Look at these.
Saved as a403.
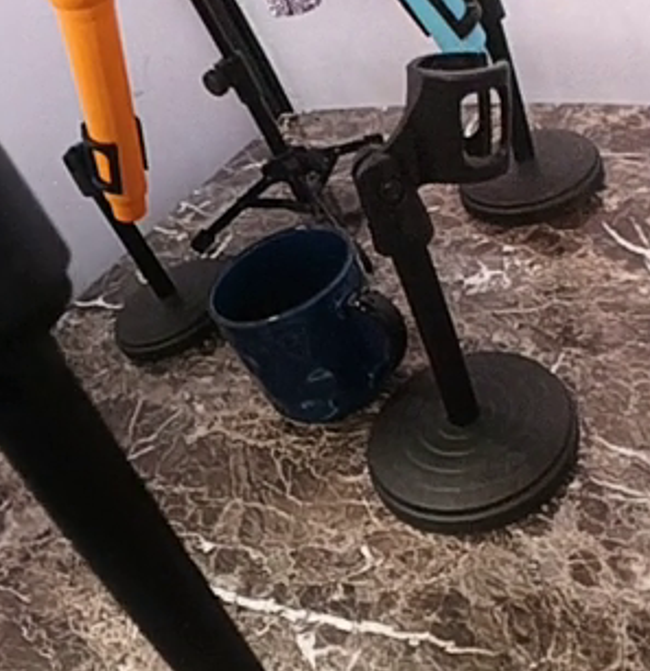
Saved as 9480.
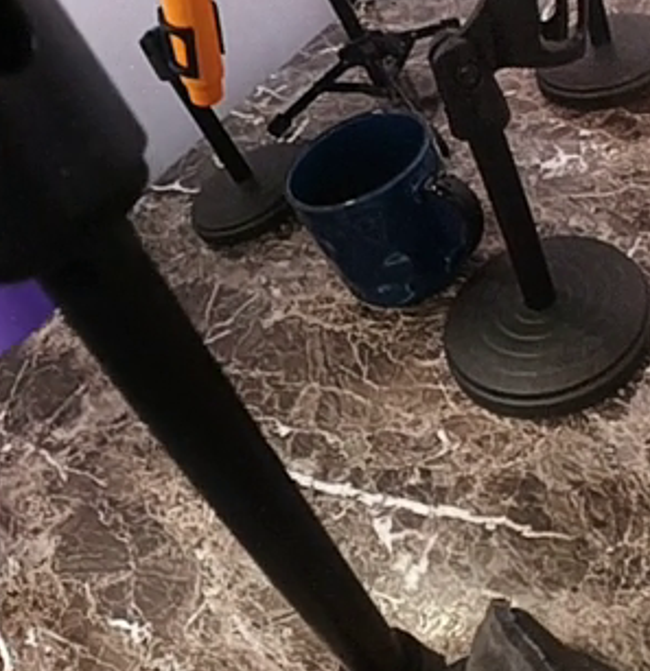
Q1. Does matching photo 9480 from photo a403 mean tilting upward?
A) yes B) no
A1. B

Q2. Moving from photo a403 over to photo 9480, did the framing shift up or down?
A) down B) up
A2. A

